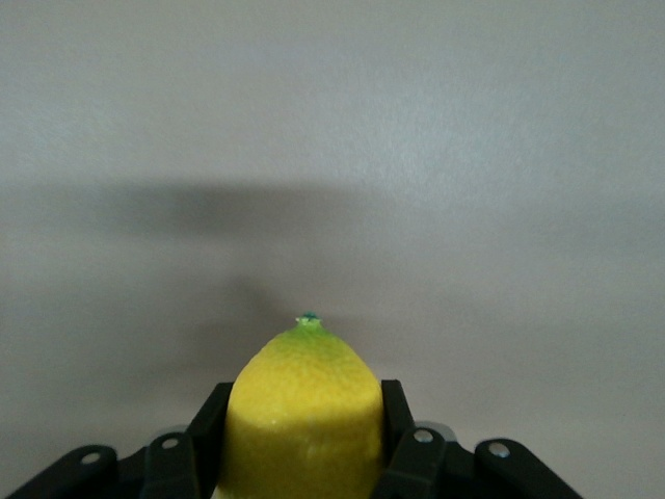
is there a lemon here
Yes.
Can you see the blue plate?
No.
